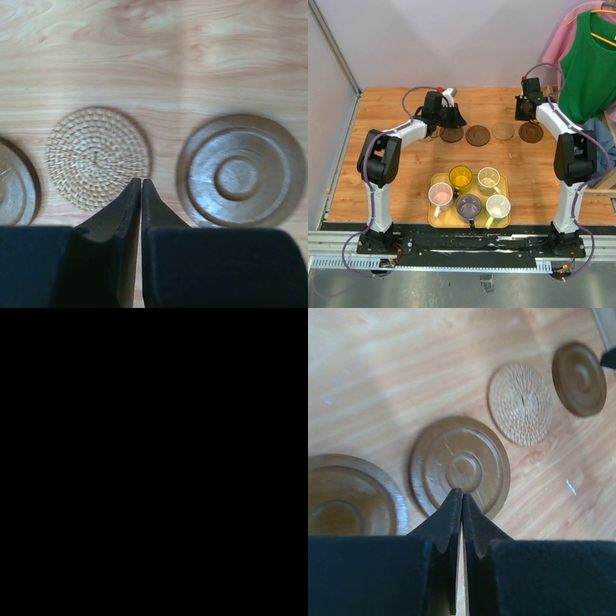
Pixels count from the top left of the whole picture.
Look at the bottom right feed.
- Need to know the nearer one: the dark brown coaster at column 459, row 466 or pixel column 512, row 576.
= pixel column 512, row 576
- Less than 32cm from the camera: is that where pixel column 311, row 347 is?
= Yes
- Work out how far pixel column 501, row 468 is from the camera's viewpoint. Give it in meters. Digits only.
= 0.263
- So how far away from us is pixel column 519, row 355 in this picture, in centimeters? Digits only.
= 30.8
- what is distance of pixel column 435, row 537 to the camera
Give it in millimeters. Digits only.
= 76
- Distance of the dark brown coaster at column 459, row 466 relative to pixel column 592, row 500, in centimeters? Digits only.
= 22.3
